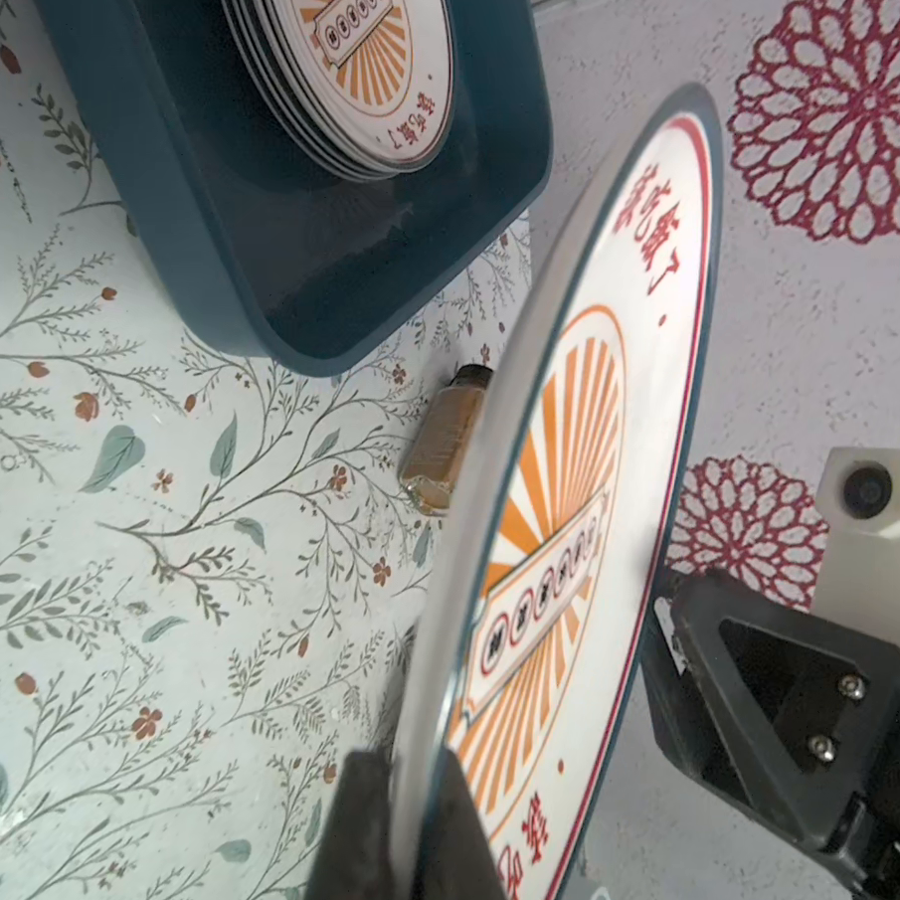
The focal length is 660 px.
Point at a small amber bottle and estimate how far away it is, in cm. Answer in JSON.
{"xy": [443, 443], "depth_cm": 46.6}
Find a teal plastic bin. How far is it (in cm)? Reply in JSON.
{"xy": [143, 124], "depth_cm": 24.6}
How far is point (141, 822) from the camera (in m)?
0.304
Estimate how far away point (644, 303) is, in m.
0.170
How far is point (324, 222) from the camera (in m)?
0.398
